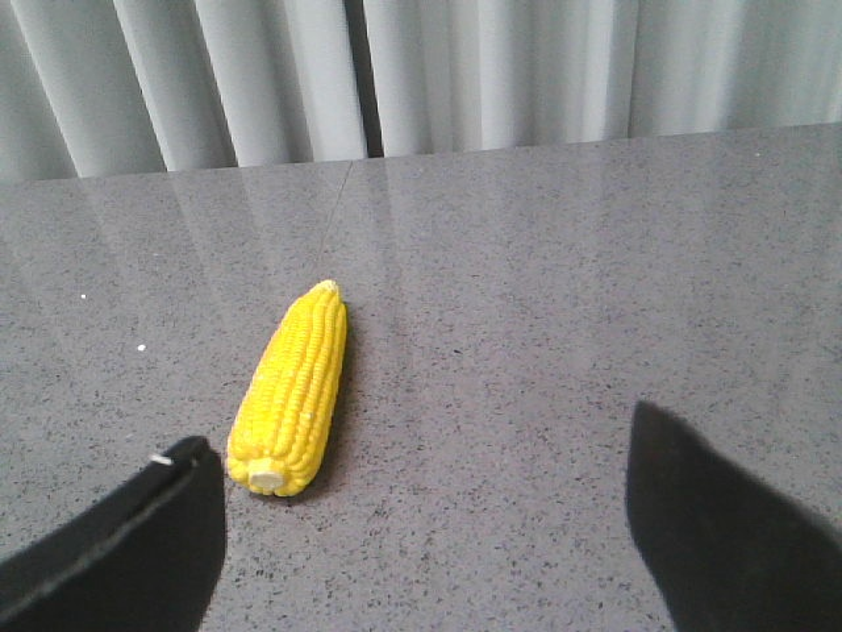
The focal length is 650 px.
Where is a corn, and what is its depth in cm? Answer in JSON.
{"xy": [279, 433], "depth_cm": 32.7}
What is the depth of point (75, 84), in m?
0.73
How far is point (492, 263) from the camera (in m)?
0.53
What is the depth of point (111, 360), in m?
0.46
